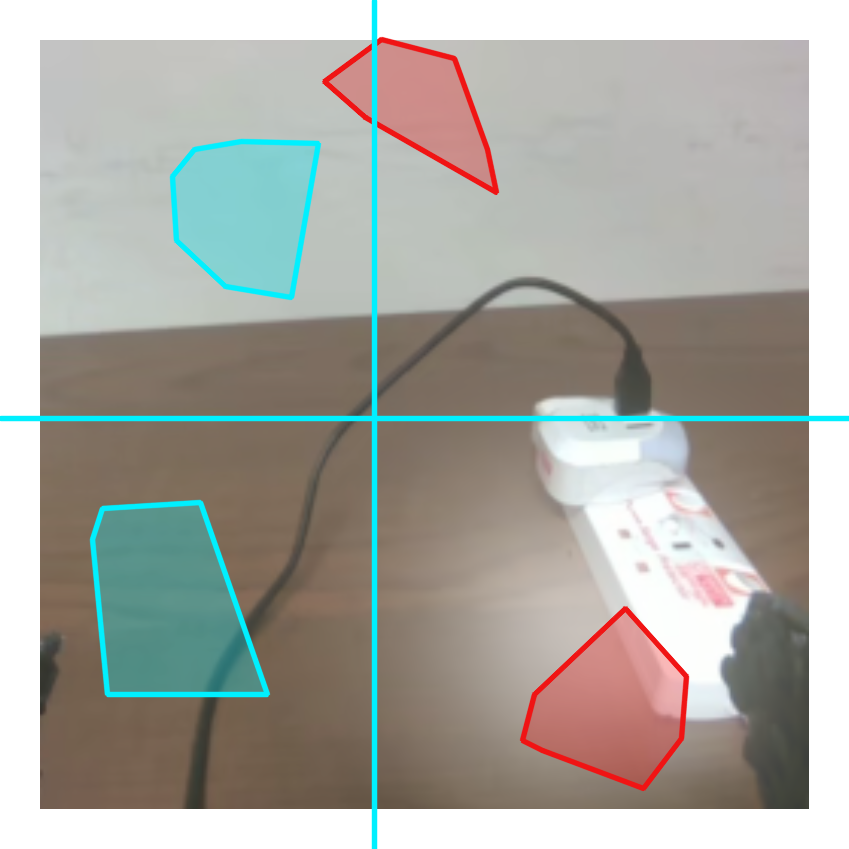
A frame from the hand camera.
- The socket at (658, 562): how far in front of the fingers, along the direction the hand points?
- 18.1 cm
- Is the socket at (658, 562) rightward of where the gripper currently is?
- yep
